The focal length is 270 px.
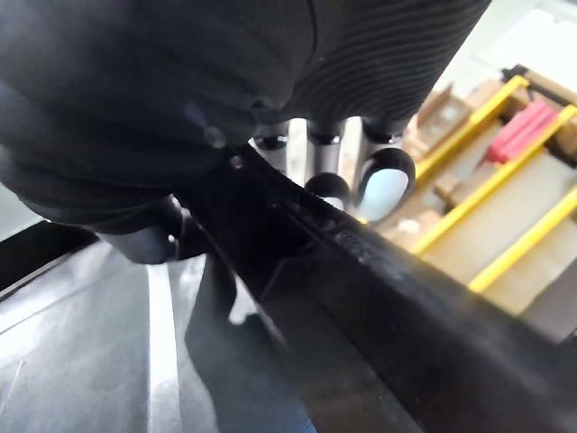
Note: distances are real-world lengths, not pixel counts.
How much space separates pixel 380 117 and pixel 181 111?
0.072 m

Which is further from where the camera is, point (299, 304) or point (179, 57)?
point (299, 304)

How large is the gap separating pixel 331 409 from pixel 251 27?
7.7cm

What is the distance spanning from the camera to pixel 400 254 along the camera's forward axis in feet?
0.220

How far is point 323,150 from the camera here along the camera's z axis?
0.134 m

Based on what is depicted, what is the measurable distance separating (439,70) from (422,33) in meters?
0.020

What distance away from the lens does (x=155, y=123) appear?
0.169 ft

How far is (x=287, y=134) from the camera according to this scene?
0.130m

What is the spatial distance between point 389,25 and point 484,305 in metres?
0.061

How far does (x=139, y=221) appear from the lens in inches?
3.42

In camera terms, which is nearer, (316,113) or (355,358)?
(355,358)

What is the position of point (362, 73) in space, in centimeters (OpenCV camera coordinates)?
(2.2, -4.1, 7.3)

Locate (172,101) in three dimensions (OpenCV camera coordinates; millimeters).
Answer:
(-19, -22, 49)

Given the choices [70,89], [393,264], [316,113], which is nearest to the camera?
[70,89]

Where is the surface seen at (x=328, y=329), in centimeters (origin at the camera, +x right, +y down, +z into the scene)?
(1.2, 2.6, 6.9)

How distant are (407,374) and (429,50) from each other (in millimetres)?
75

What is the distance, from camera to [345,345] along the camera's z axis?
0.065 meters

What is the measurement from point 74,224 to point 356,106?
9.0cm

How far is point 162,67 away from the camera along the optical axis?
44 mm

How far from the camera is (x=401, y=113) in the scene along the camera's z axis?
0.093 metres

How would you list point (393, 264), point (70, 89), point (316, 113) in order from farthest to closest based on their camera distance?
point (316, 113)
point (393, 264)
point (70, 89)

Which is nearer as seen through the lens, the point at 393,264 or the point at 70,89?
the point at 70,89

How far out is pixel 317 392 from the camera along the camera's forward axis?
0.063 metres
